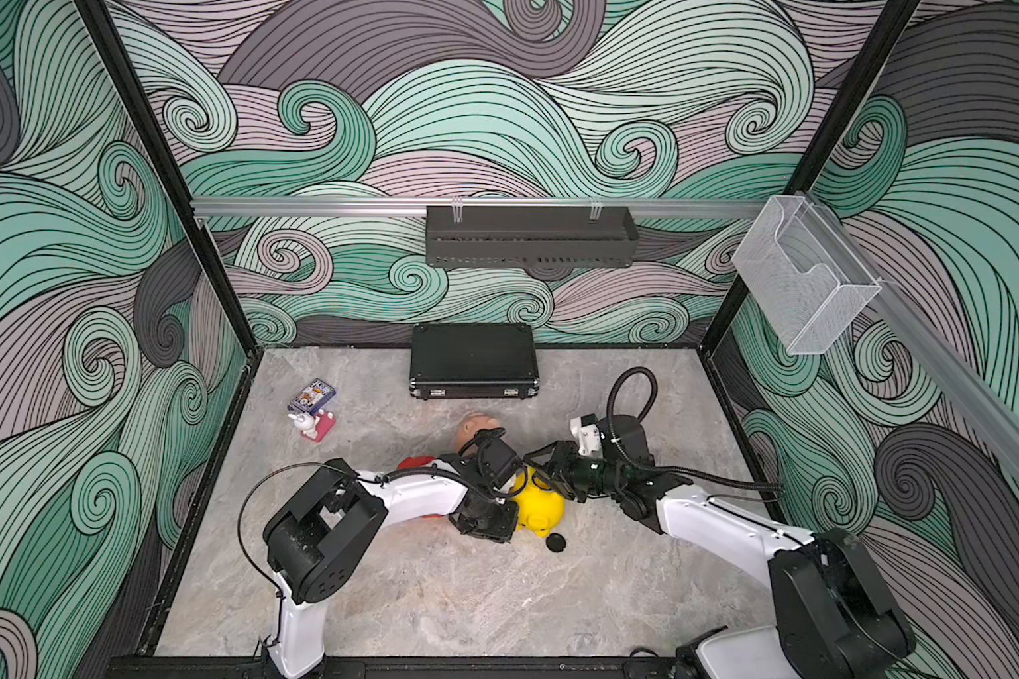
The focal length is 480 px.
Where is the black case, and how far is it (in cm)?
(458, 360), 116.4 cm
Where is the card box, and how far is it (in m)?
(317, 392), 1.122 m
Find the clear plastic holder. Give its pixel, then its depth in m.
(798, 273), 0.817 m
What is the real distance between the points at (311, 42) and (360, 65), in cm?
8.0
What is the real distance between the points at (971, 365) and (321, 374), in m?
1.149
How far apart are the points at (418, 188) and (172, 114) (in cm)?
45.0
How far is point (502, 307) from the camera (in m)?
1.196
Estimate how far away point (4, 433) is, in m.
0.599
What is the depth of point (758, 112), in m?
0.849
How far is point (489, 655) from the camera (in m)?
0.785
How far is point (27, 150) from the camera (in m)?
0.629
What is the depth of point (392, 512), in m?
0.552
